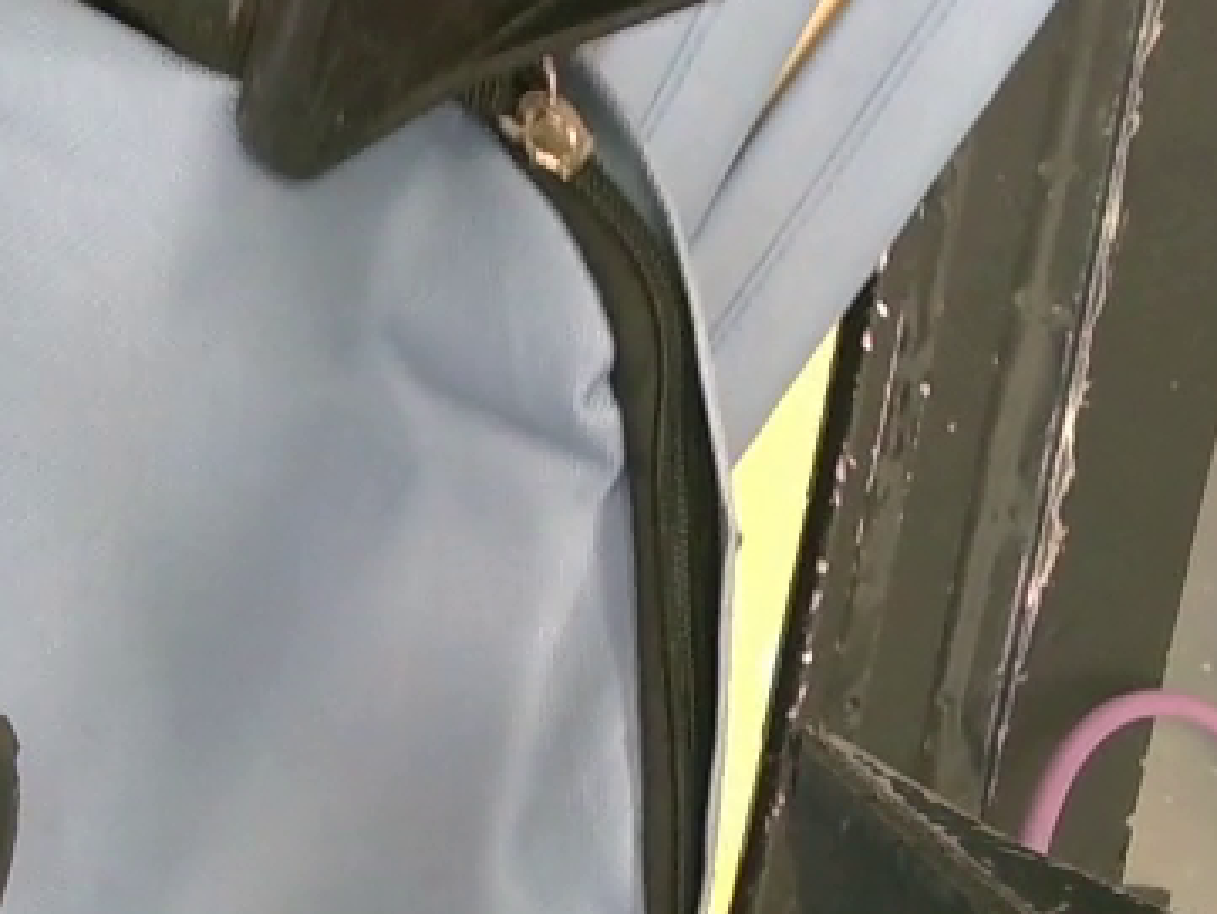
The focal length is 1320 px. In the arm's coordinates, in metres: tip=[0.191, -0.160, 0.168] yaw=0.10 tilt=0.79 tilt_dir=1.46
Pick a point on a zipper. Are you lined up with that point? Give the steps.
Zipper: pixel (635, 264)
Going straight down, the gripper lands at: (331, 673)
Gap right in the picture: about 0.042 m
Gap up in the picture: about 0.062 m
Picture right, in the arm's axes = (cos(yaw), sin(yaw)) = (cos(0.10), sin(0.10)) = (0.995, 0.100)
Picture up, in the arm's axes = (-sin(yaw), cos(yaw)) = (-0.100, 0.995)
Move = gap right * picture right + gap up * picture up = 0.042 * (0.995, 0.100) + 0.062 * (-0.100, 0.995) = (0.036, 0.066) m
Target = tip + move = (0.191, -0.160) + (0.036, 0.066) = (0.227, -0.094) m
Distance to move = sqrt(0.036^2 + 0.066^2) = 0.075 m
Lined up (within 0.02 m)? 0.075 >= 0.02, so no
